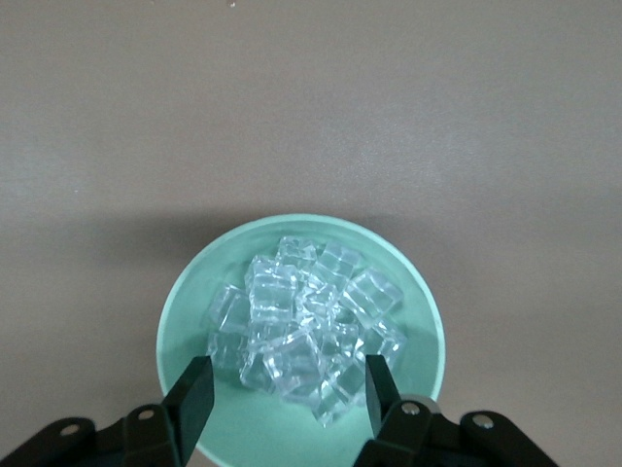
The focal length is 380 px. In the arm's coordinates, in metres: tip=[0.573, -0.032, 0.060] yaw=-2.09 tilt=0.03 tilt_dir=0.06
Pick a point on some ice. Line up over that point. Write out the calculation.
Ice: pixel (301, 336)
Spot straight below the gripper: (293, 339)
Offset right in the image: about 0.003 m
Offset up in the image: about 0.002 m
Image right, in the arm's axes = (cos(yaw), sin(yaw)) = (cos(-2.09), sin(-2.09)) = (-0.496, -0.868)
Image up, in the arm's axes = (-sin(yaw), cos(yaw)) = (0.868, -0.496)
Move = offset right * image right + offset up * image up = 0.003 * (-0.496, -0.868) + 0.002 * (0.868, -0.496) = (0.000, -0.004) m
Target = tip + move = (0.573, -0.032) + (0.000, -0.004) = (0.573, -0.036) m
Length of the move = sqrt(0.000^2 + (-0.004)^2) = 0.004 m
Lined up before moving (within 0.02 m)? 0.004 < 0.02, so yes
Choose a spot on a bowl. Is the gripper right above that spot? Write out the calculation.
Bowl: pixel (194, 292)
Spot straight below the gripper: (293, 339)
Offset right in the image: about -0.049 m
Offset up in the image: about 0.030 m
Image right, in the arm's axes = (cos(yaw), sin(yaw)) = (cos(-2.09), sin(-2.09)) = (-0.496, -0.868)
Image up, in the arm's axes = (-sin(yaw), cos(yaw)) = (0.868, -0.496)
Move = offset right * image right + offset up * image up = -0.049 * (-0.496, -0.868) + 0.030 * (0.868, -0.496) = (0.050, 0.028) m
Target = tip + move = (0.573, -0.032) + (0.050, 0.028) = (0.623, -0.004) m
Length of the move = sqrt(0.050^2 + 0.028^2) = 0.057 m
Lined up (within 0.02 m)? 0.057 >= 0.02, so no
